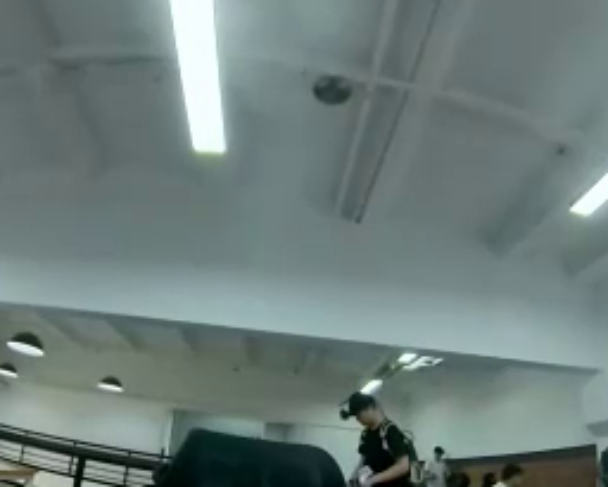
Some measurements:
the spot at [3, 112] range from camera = 2.26 metres.
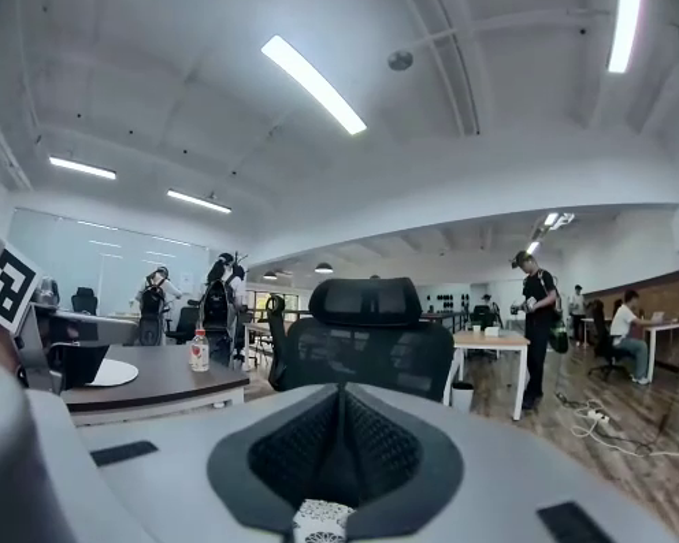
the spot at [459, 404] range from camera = 1.53 metres.
